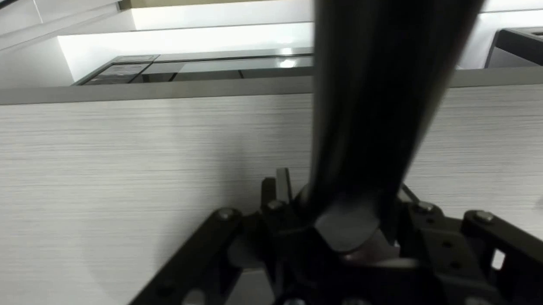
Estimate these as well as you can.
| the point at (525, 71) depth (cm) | 24.4 |
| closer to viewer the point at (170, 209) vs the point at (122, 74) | point at (170, 209) |
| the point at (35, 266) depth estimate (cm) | 34.0 |
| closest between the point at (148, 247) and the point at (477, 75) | point at (477, 75) |
